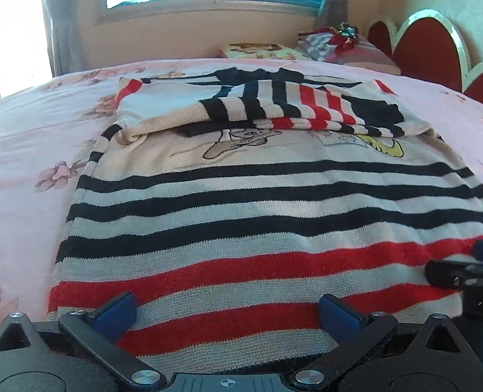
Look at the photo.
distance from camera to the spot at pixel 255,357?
Approx. 11.3 centimeters.
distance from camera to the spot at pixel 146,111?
Approx. 29.4 centimeters.
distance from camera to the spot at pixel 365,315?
Approx. 9.6 centimeters.
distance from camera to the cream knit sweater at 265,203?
Approx. 20.0 centimeters.
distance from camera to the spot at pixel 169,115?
Approx. 25.6 centimeters.
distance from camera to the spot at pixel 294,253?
Approx. 16.4 centimeters.
